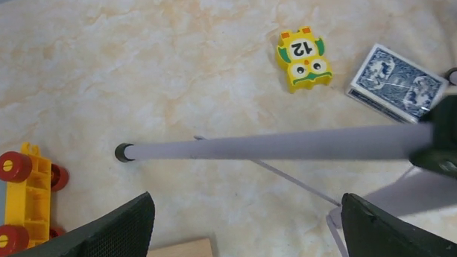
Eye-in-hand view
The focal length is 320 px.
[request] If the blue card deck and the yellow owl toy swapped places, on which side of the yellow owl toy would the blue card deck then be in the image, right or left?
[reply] Left.
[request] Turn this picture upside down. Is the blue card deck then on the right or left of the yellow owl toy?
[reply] Left.
